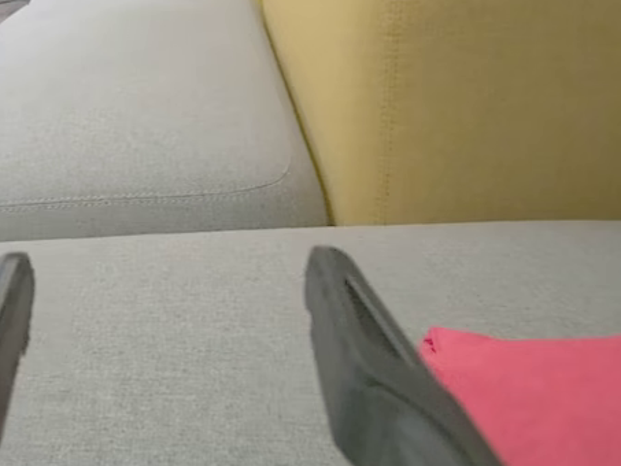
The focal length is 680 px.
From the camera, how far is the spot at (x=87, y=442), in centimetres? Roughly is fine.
about 30 centimetres

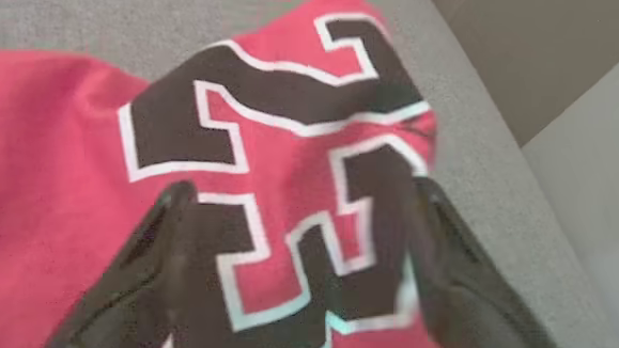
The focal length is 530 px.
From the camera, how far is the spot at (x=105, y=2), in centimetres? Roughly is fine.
about 21 centimetres

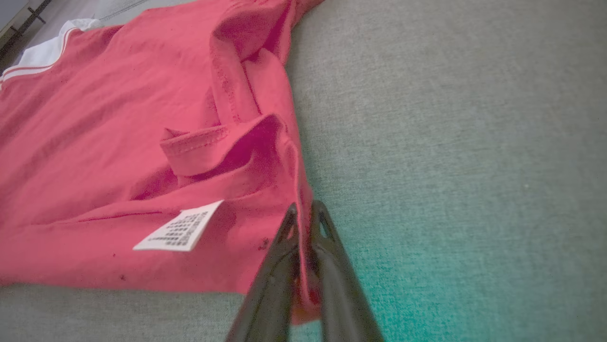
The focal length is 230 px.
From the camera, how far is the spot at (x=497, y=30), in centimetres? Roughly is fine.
about 14 centimetres

